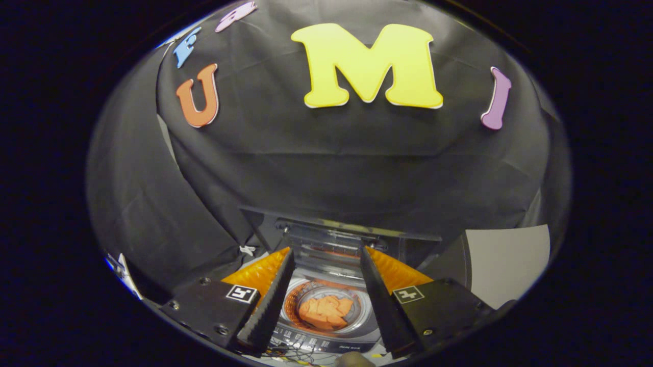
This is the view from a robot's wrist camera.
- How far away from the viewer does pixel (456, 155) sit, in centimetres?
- 40.9 centimetres
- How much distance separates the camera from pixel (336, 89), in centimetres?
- 35.2 centimetres
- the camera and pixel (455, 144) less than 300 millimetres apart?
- no
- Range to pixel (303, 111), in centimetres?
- 42.5 centimetres
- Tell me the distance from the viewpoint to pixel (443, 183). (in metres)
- 0.489 metres
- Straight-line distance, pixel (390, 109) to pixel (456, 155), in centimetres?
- 28.2 centimetres
